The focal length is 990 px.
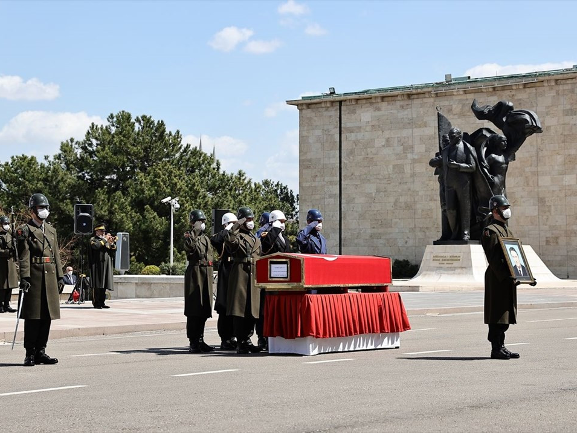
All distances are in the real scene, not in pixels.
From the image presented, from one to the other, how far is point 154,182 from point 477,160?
3477cm

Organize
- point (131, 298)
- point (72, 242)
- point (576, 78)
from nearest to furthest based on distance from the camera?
point (131, 298)
point (576, 78)
point (72, 242)

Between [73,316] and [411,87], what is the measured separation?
131 ft

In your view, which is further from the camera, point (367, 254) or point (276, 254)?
point (367, 254)

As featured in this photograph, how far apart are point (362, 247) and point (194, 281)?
1745 inches

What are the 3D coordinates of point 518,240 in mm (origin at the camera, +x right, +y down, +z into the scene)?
(2942, 314, 12646)

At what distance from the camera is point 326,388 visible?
9820mm

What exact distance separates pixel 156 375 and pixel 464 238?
29.5m

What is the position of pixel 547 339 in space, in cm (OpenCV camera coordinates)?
(409, 194, 1558)

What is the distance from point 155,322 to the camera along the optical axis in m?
19.6

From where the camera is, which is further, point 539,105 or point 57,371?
point 539,105

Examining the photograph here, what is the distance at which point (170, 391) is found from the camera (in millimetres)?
9681

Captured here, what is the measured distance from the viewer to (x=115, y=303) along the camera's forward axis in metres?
26.8

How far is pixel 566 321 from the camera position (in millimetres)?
20229

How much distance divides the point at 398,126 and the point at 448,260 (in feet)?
65.8

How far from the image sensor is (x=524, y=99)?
54.4 metres

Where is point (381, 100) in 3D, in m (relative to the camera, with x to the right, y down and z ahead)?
(5.55, -6.94, 58.90)

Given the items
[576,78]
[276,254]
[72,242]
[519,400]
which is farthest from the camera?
[72,242]

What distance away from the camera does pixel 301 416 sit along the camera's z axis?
26.6 feet

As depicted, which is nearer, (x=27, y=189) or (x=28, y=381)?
(x=28, y=381)

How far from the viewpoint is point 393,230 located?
57.7 m

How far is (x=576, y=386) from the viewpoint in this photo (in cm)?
997

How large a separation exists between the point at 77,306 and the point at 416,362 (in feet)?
50.8
